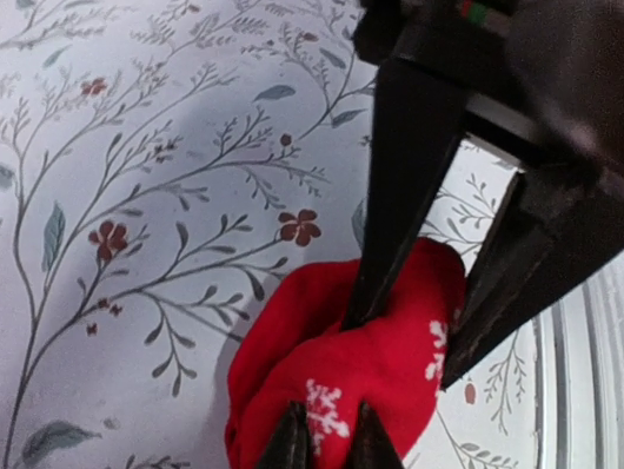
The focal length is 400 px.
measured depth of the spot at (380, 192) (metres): 0.089
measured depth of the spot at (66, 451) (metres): 0.091
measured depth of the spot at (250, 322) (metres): 0.132
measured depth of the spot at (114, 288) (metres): 0.123
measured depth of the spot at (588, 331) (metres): 0.176
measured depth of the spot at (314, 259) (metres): 0.153
